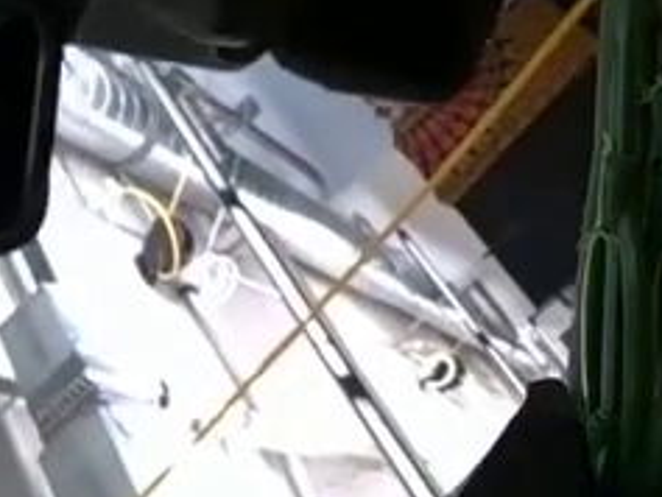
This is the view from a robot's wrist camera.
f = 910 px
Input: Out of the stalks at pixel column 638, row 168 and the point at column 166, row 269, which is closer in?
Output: The stalks at pixel column 638, row 168
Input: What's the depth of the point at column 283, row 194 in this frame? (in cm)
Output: Roughly 421.3 cm
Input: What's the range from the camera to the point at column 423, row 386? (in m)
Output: Roughly 3.869 m
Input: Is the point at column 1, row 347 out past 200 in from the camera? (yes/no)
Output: No
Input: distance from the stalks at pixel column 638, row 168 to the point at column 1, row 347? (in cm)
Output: Roughly 384.6 cm
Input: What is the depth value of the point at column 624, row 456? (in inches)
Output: Roughly 3.1 in
